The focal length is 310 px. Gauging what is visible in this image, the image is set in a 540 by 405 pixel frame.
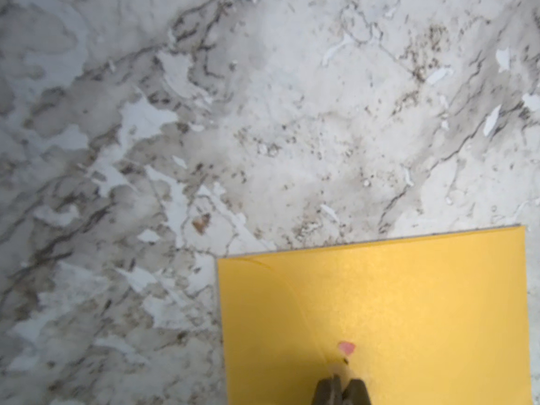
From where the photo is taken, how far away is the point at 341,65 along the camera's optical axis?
0.096m

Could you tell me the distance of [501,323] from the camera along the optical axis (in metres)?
0.098

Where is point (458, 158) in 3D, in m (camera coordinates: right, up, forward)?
(0.066, 0.015, 0.099)

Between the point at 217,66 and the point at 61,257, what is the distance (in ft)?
0.202

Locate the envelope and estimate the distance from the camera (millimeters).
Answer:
[376, 318], 95 millimeters

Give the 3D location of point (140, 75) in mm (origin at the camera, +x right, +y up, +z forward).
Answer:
(-33, 31, 93)

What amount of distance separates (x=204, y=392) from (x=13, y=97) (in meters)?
0.085

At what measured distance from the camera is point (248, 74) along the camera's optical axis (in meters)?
0.095

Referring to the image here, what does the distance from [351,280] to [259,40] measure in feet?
0.238

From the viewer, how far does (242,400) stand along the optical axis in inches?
3.62

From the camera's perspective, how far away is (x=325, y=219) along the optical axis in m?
0.095

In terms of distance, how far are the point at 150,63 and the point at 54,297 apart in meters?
0.061

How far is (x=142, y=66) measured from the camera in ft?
0.304

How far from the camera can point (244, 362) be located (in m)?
0.092

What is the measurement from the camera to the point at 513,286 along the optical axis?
0.099m
